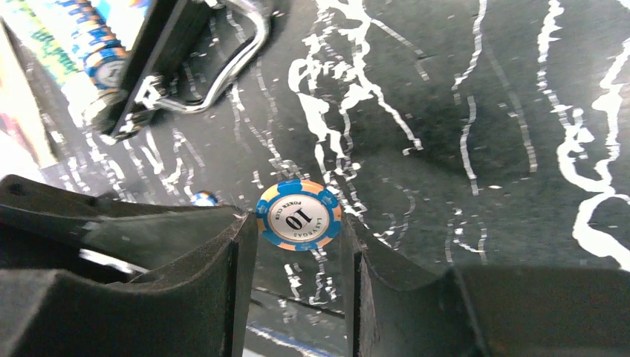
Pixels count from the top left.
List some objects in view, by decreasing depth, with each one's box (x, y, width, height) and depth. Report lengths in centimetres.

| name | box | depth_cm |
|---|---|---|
| stack of poker chips | [27, 0, 100, 90] | 22.0 |
| black case with metal latch | [86, 0, 184, 144] | 18.9 |

